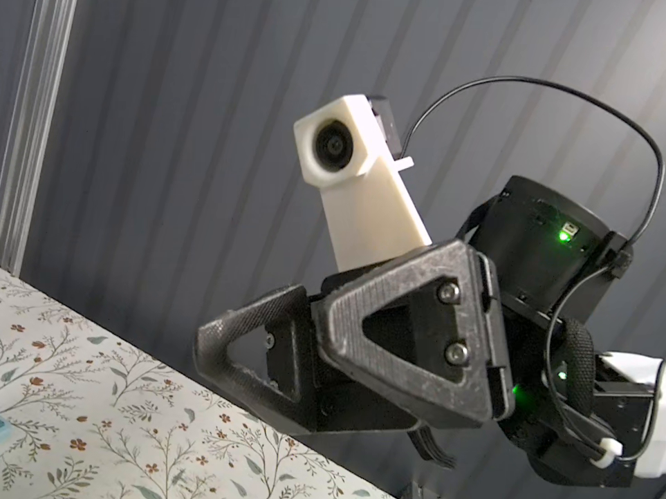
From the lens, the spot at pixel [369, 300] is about 15.1 centimetres away.
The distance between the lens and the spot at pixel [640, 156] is 58.5 centimetres.
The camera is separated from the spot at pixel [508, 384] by 20.5 centimetres.
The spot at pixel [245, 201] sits 65.8 centimetres from the camera.
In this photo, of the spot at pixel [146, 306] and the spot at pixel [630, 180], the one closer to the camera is the spot at pixel [630, 180].
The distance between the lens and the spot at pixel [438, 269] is 17.7 centimetres.
